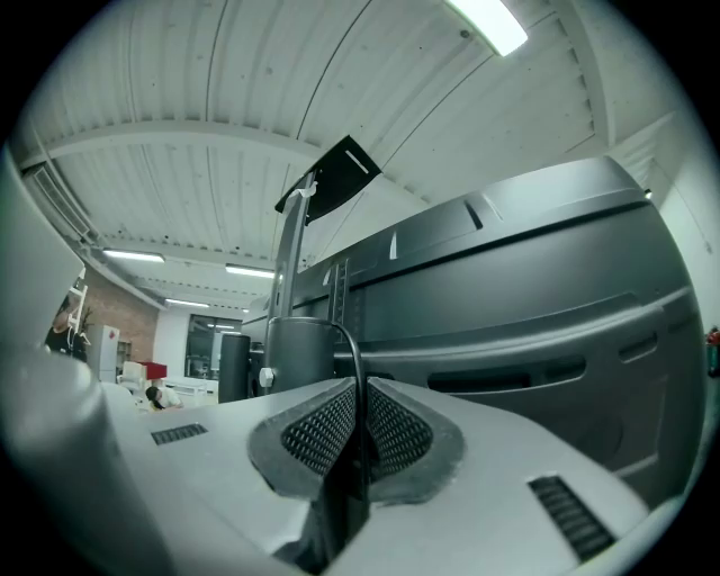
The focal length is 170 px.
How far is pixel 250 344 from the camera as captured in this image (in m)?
0.268

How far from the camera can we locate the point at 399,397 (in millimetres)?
77

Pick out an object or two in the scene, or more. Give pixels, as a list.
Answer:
- cable (360, 383)

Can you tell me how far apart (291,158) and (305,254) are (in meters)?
1.588

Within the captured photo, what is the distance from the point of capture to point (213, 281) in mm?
2976

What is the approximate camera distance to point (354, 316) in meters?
0.256

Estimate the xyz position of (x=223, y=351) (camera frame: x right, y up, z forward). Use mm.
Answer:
(-218, -94, 228)

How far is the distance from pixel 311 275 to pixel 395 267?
25.2 centimetres

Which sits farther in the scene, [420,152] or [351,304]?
[420,152]

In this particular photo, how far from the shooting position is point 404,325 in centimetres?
19.9

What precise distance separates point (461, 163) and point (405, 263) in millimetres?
1733

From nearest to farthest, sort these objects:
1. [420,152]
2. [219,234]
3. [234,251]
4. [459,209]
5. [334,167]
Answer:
[459,209]
[334,167]
[420,152]
[219,234]
[234,251]

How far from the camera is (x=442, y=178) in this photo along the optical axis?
4.471 feet

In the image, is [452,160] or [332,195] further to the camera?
[452,160]

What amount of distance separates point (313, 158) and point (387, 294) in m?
1.278

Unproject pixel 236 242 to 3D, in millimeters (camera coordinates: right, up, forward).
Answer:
(-1673, 721, 2028)

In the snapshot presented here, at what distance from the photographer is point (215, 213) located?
1505mm

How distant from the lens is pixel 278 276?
0.232m
